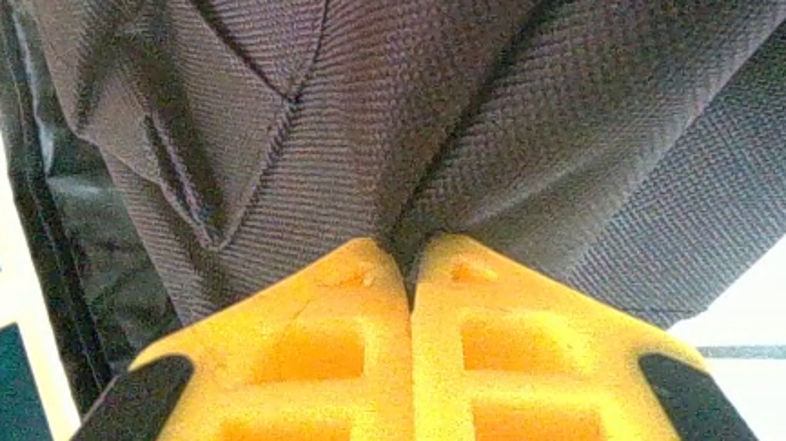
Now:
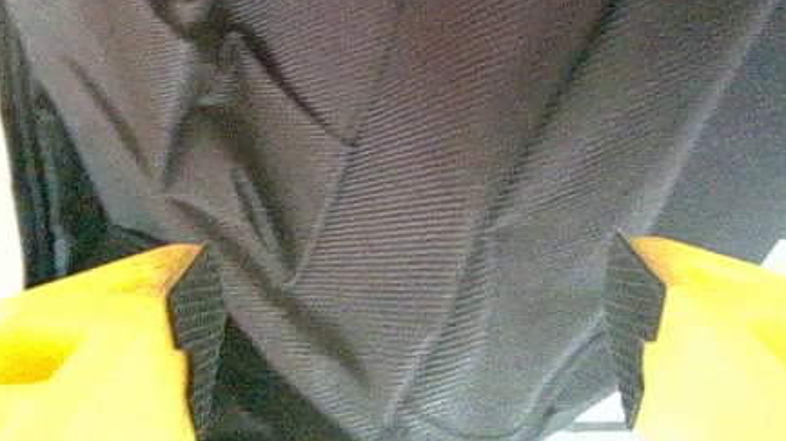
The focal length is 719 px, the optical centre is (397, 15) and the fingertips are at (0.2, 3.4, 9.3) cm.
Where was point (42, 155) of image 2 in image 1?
[20, 46]
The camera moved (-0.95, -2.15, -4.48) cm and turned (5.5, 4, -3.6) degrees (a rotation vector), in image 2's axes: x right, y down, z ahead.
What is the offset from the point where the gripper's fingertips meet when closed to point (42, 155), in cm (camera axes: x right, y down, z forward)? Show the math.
Same point in image 1: (20, 46)
Lens distortion: small
Corrected for the turn = (20, 46) rotated by (-5.5, -4, 3.6) degrees = (-53, 92)
Disparity in x = -53 - 42 = -95 px
Pixels from centre = -53 - 397 = -450 px
Depth = (focal length * move right - pixels from centre * move ahead) / disparity = (719 * (-0.95) - (-450) * (-4.48)) / (-95) = (-683.05 - 2016) / (-95) = -2699.05 / (-95) = 28.4 cm
Right of the camera = (x - centre x) * depth / focal length = (42 - 397) * 28.4 / 719 = -14.0 cm
Down from the camera = (y - centre y) * depth / focal length = (155 - 15) * 28.4 / 719 = 5.5 cm
From the fingertips = (right, down, depth) - fingertips = (-14.0, 5.5, 28.4) - (0.2, 3.4, 9.3) = (-14.2, 2.1, 19.1) cm
Is that point where the fingertips would close? no
